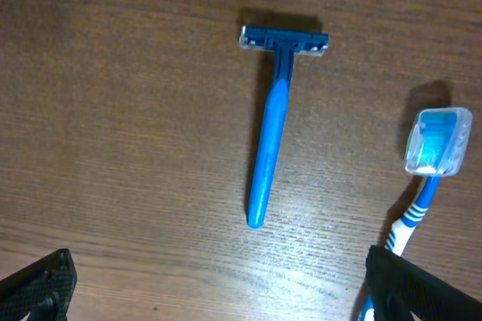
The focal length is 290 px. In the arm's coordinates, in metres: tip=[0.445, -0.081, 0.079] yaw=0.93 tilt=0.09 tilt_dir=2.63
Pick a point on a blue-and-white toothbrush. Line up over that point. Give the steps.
Blue-and-white toothbrush: pixel (439, 137)
Where the gripper would land: (215, 169)
Gap right in the picture ≈ 0.118 m
Gap up in the picture ≈ 0.026 m
Picture right, in the arm's axes = (cos(yaw), sin(yaw)) = (cos(0.93), sin(0.93)) = (0.598, 0.802)
Picture up, in the arm's axes = (-sin(yaw), cos(yaw)) = (-0.802, 0.598)
Move = gap right · picture right + gap up · picture up = 0.118 · (0.598, 0.802) + 0.026 · (-0.802, 0.598) = (0.050, 0.110) m
Target = tip + move = (0.445, -0.081) + (0.050, 0.110) = (0.495, 0.029) m
Length of the move = √(0.050² + 0.110²) = 0.121 m
Lined up to begin with (within 0.02 m)? 0.121 ≥ 0.02, so no
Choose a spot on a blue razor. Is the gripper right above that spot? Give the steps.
Blue razor: pixel (288, 43)
Where the gripper would land: (215, 169)
Gap right in the picture ≈ 0.035 m
Gap up in the picture ≈ 0.072 m
Picture right, in the arm's axes = (cos(yaw), sin(yaw)) = (cos(0.93), sin(0.93)) = (0.598, 0.802)
Picture up, in the arm's axes = (-sin(yaw), cos(yaw)) = (-0.802, 0.598)
Move = gap right · picture right + gap up · picture up = 0.035 · (0.598, 0.802) + 0.072 · (-0.802, 0.598) = (-0.037, 0.071) m
Target = tip + move = (0.445, -0.081) + (-0.037, 0.071) = (0.408, -0.010) m
Length of the move = √((-0.037)² + 0.071²) = 0.080 m
Lined up (within 0.02 m)? 0.080 ≥ 0.02, so no
